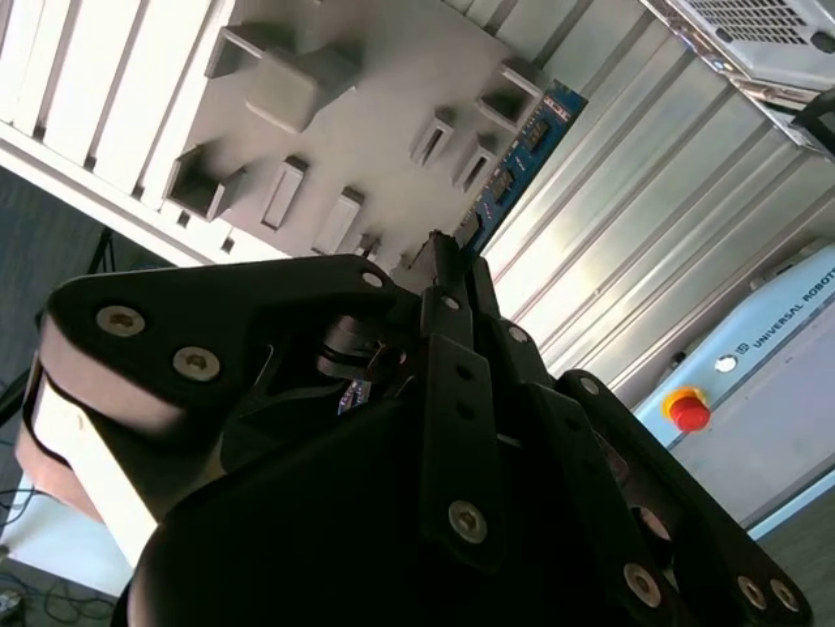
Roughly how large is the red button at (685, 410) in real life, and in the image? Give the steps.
Real size: about 3.1 cm
Edge pixels: (676, 400), (703, 428)
Size in the image = sqrt((703 - 676)^2 + (428 - 400)^2) = 39 px
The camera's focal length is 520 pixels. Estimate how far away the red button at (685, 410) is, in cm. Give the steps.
Depth = focal length * real size / size in the image = 520 * 3.1 / 39 = 41.3 cm
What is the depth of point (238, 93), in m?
0.362
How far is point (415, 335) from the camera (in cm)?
11.6
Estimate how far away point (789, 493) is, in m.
0.513
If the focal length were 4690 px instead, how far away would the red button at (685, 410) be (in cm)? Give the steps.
Depth = focal length * real size / size in the image = 4690 * 3.1 / 39 = 372.8 cm
